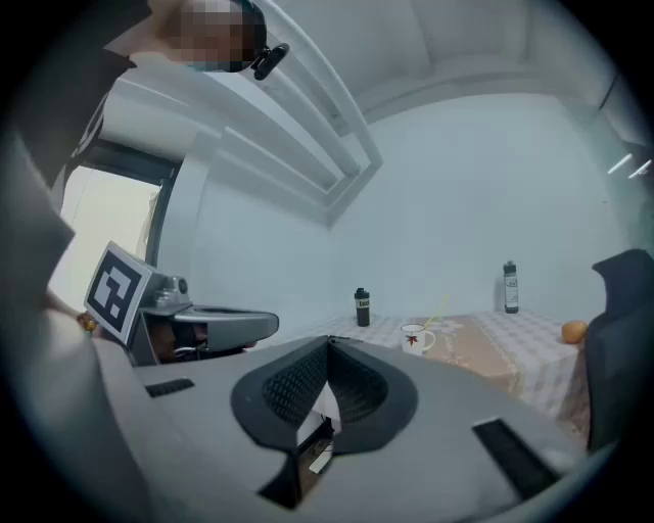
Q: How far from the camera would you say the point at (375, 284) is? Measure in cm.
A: 101.2 cm
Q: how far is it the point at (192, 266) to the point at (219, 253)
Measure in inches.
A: 4.7 in
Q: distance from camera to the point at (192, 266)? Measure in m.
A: 0.467 m
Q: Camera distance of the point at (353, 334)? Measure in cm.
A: 71.1 cm
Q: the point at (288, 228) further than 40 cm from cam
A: yes
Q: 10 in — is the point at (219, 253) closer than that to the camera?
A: no
